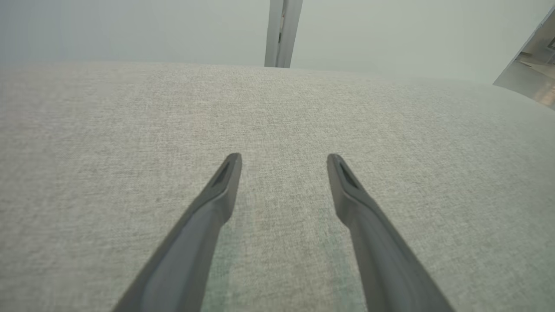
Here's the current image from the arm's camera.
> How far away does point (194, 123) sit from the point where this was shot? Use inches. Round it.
Around 6 inches.
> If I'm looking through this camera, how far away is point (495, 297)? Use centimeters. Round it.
The depth is 10 centimeters.
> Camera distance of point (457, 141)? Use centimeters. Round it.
Approximately 20 centimeters.
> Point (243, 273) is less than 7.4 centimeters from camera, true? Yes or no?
No.
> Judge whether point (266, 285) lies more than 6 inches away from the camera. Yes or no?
No.
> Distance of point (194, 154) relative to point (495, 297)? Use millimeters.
Estimated: 188 millimeters.
